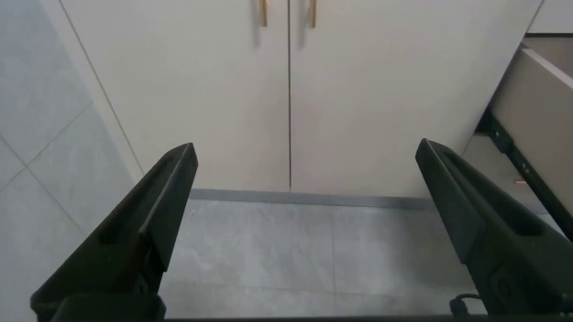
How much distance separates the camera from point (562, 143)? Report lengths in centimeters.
46.2 centimeters
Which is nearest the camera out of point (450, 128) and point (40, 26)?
Point (40, 26)
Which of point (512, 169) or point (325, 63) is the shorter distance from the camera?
Point (325, 63)
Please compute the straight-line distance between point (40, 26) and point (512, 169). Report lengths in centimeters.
105.7 centimeters
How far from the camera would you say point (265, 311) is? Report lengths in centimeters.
72.2 centimeters
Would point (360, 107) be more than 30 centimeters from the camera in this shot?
Yep
